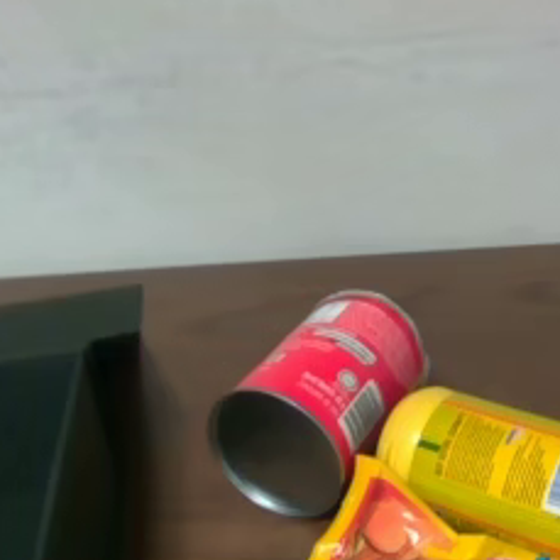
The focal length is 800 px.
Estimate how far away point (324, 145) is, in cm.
58.1
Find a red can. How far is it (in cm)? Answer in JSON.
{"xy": [306, 397], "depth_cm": 33.7}
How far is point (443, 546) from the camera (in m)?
0.293
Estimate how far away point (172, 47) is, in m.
0.558
